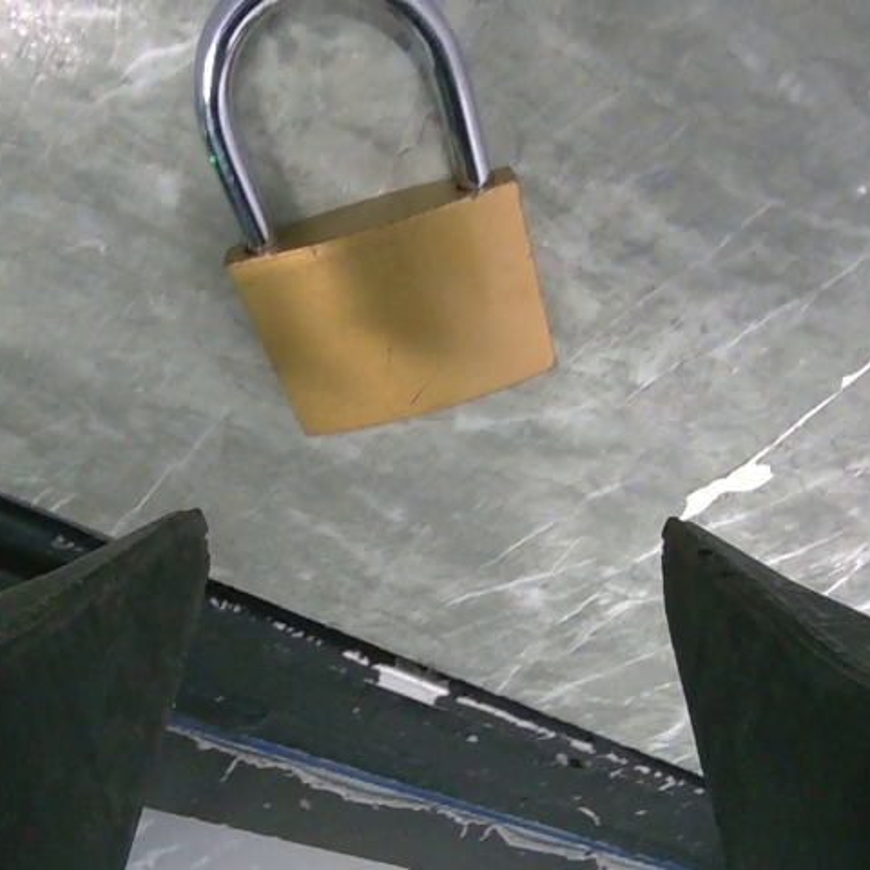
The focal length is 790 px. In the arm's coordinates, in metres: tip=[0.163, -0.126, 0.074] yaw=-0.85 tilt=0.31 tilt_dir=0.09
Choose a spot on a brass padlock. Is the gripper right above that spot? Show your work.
Brass padlock: pixel (388, 289)
Spot straight below the gripper: (400, 387)
Error right in the image ~ -0.001 m
Error up in the image ~ 0.026 m
Image right, in the arm's axes = (cos(yaw), sin(yaw)) = (cos(-0.85), sin(-0.85)) = (0.660, -0.751)
Image up, in the arm's axes = (-sin(yaw), cos(yaw)) = (0.751, 0.660)
Move = error right * image right + error up * image up = -0.001 * (0.660, -0.751) + 0.026 * (0.751, 0.660) = (0.019, 0.018) m
Target = tip + move = (0.163, -0.126) + (0.019, 0.018) = (0.182, -0.108) m
Distance to move = sqrt(0.019**2 + 0.018**2) = 0.026 m
Lined up (within 0.02 m)? 0.026 >= 0.02, so no
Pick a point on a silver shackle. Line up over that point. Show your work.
Silver shackle: pixel (227, 158)
Spot straight below the gripper: (400, 387)
Error right in the image ~ -0.033 m
Error up in the image ~ 0.054 m
Image right, in the arm's axes = (cos(yaw), sin(yaw)) = (cos(-0.85), sin(-0.85)) = (0.660, -0.751)
Image up, in the arm's axes = (-sin(yaw), cos(yaw)) = (0.751, 0.660)
Move = error right * image right + error up * image up = -0.033 * (0.660, -0.751) + 0.054 * (0.751, 0.660) = (0.019, 0.060) m
Target = tip + move = (0.163, -0.126) + (0.019, 0.060) = (0.182, -0.066) m
Distance to move = sqrt(0.019**2 + 0.060**2) = 0.063 m
Already lined up (within 0.02 m)? 0.063 >= 0.02, so no
